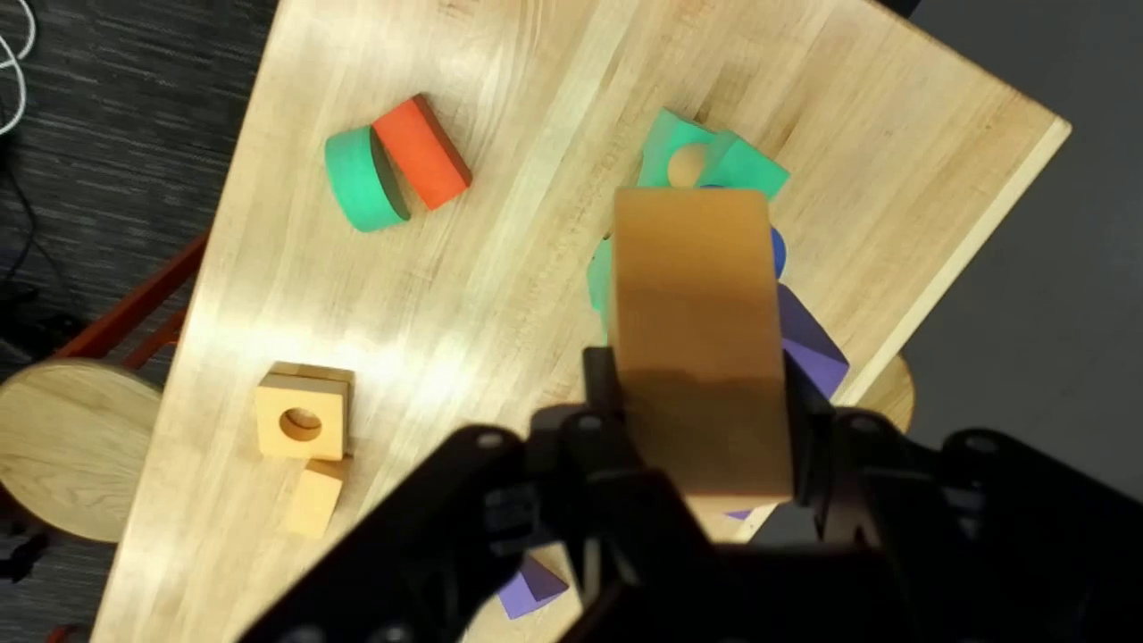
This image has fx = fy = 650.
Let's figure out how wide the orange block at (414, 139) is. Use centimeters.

Best guess: 4 centimeters.

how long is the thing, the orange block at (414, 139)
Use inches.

I make the orange block at (414, 139) about 3 inches.

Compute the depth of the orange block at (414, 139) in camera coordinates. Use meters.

0.48 meters or so.

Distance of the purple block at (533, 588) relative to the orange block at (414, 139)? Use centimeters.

About 48 centimeters.

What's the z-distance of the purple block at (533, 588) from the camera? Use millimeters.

Depth: 700 millimeters.

